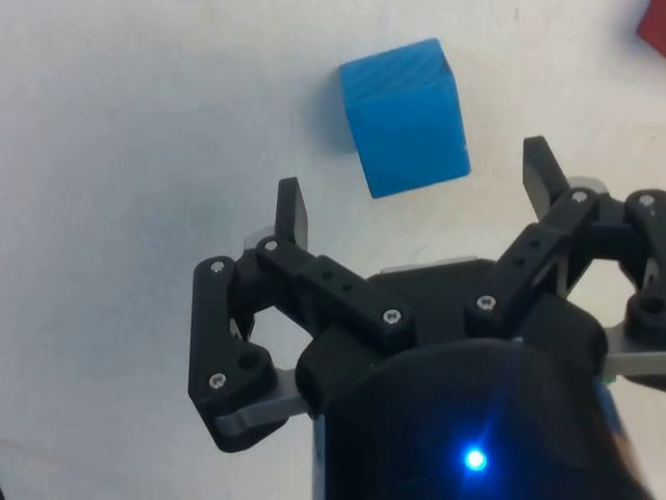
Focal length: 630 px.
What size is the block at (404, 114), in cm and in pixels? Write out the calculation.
True size: about 6.7 cm
Endpoints: (388, 51), (423, 186)
Size in pixels = sqrt((423 - 388)^2 + (186 - 51)^2) = 139 px
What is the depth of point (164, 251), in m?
0.386
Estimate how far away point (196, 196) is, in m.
0.362
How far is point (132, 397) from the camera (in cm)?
46.8
